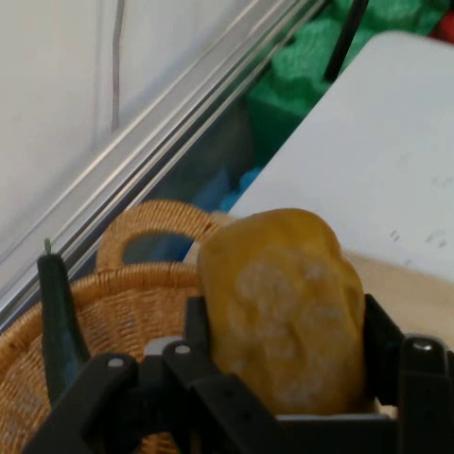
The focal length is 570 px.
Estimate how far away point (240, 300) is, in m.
0.16
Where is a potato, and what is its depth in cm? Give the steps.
Location: (283, 311)
Edge pixels: (208, 319), (364, 306)
Size in the image = √((364 − 208)² + (319 − 306)²) = 157 px
Actual size ≈ 4.4 cm
Distance from the camera = focal length × actual size / size in the image = 570 × 4.4 / 157 = 16.0 cm
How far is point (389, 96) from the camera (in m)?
0.59
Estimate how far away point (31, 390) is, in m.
0.41
